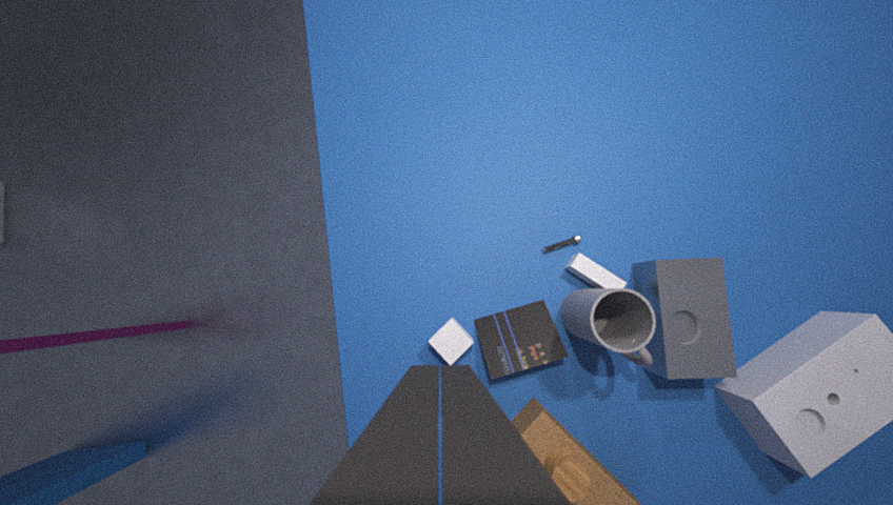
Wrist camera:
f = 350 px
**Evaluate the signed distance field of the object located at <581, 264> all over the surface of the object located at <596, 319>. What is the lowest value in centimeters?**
About 0.5 centimeters.

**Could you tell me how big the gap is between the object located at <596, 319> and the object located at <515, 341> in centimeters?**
About 1.4 centimeters.

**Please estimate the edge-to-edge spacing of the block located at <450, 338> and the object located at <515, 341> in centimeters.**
About 0.8 centimeters.

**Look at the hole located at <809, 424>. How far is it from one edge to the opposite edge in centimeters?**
About 3.3 centimeters.

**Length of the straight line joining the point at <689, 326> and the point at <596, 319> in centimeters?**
About 10.2 centimeters.

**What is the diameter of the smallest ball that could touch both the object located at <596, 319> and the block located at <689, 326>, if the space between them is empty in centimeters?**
About 2.6 centimeters.

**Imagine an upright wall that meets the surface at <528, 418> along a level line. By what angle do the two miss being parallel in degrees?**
About 1°.

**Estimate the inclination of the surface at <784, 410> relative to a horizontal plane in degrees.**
About 0°.

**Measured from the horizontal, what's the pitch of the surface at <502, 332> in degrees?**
About 27°.

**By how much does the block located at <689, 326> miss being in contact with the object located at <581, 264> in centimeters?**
About 2.2 centimeters.

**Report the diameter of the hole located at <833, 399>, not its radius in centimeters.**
About 1.3 centimeters.

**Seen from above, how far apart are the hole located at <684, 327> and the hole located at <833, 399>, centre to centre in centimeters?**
About 17.1 centimeters.

